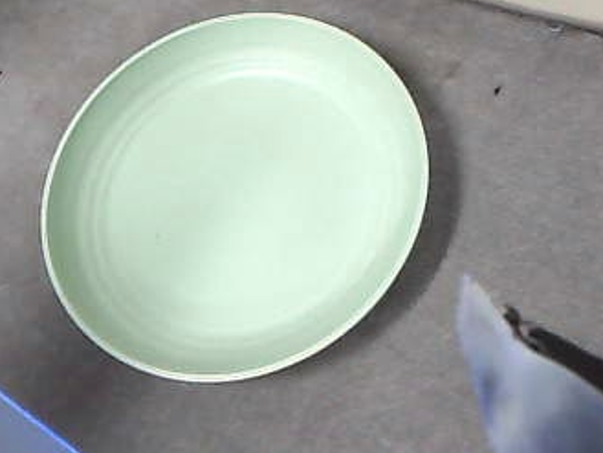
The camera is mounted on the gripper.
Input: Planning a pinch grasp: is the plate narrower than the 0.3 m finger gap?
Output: Yes
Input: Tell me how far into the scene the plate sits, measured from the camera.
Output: About 0.424 m
